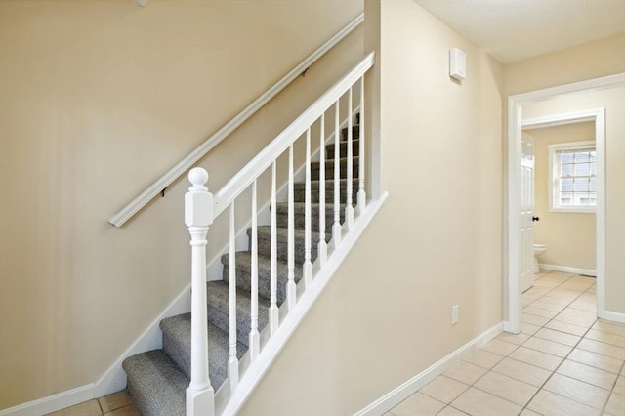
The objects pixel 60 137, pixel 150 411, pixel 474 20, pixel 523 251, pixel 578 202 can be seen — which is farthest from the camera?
pixel 578 202

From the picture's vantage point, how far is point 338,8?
3381 mm

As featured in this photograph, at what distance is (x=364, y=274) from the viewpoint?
184 centimetres

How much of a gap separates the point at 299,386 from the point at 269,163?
3.27ft

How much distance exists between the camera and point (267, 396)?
4.64 ft

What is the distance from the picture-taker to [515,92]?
3.08 m

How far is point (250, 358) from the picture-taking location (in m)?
1.39

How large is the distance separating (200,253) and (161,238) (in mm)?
1217

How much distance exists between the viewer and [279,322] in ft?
4.88

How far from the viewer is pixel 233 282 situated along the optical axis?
135 cm

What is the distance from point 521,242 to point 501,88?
1.90 meters

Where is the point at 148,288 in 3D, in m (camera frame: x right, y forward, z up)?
(-1.05, 2.19, -0.52)

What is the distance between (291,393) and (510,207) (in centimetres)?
256

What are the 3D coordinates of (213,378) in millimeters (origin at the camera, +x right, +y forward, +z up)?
(-451, 1558, -775)

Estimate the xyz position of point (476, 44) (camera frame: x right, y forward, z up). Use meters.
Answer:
(1.30, 2.72, 1.30)

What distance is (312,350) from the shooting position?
1.58 meters

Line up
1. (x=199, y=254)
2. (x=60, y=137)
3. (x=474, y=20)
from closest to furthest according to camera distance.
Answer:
(x=199, y=254), (x=60, y=137), (x=474, y=20)

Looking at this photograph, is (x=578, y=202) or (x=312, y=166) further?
(x=578, y=202)

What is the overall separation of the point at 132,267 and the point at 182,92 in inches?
46.5

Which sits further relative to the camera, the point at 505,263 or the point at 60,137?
the point at 505,263

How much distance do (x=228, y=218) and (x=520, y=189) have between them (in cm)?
257

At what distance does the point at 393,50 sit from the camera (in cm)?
197
